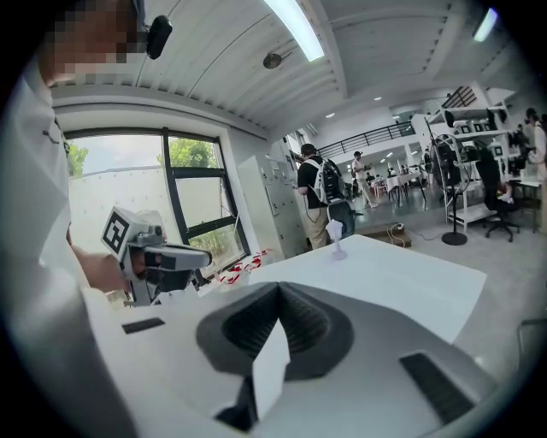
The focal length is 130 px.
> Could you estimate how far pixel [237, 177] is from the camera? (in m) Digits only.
1.97
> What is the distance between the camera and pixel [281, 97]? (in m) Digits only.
1.82
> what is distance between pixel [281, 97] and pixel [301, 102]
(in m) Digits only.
0.47
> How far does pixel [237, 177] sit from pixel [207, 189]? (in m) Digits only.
0.51
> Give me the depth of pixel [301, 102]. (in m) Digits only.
2.03
